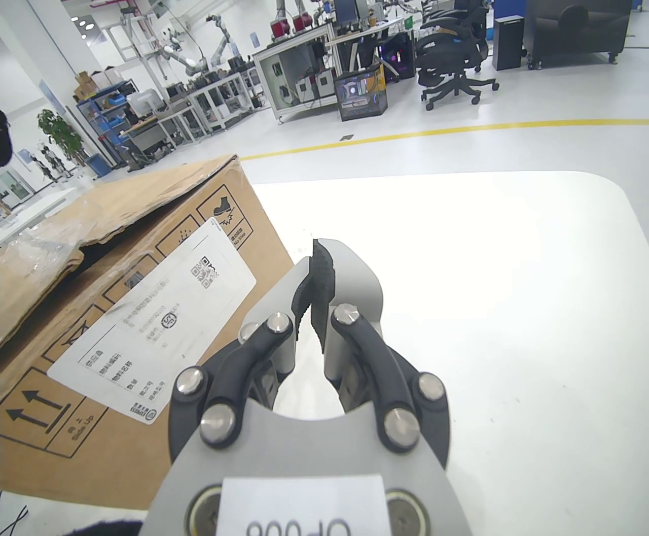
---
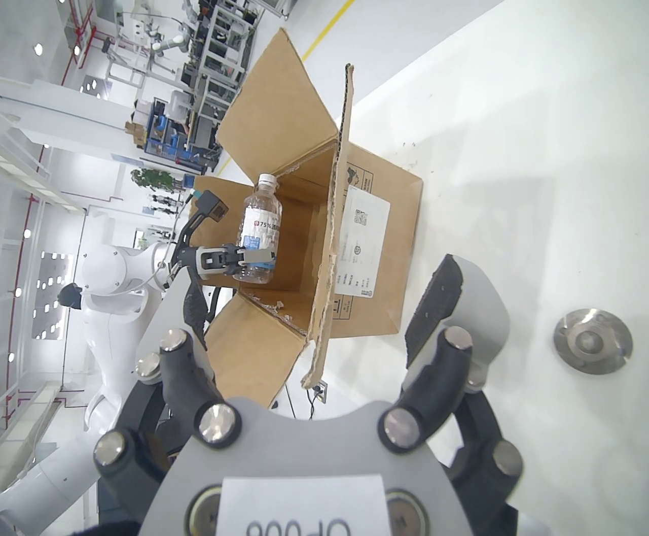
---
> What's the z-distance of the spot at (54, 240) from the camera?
about 5.891 metres
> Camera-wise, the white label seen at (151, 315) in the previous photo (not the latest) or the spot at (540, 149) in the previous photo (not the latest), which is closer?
the white label seen at (151, 315) in the previous photo (not the latest)
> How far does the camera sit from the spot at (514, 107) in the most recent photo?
about 0.257 metres
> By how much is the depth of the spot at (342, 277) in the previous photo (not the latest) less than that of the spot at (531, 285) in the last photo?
0.133 metres
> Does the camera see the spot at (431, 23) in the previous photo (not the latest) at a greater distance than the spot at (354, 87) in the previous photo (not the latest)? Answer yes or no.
no
